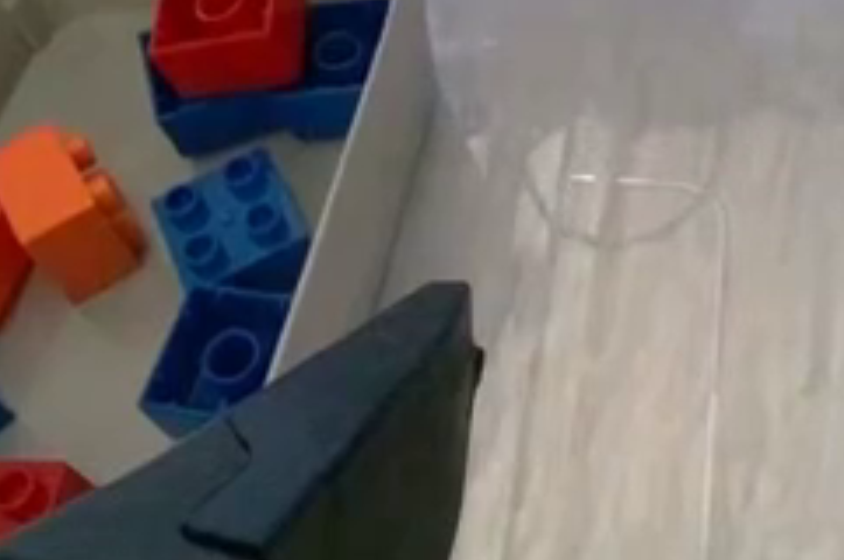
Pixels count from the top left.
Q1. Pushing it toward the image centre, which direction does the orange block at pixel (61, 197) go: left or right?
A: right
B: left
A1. A

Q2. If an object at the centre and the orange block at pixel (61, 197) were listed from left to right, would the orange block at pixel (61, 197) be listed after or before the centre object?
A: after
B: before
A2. B

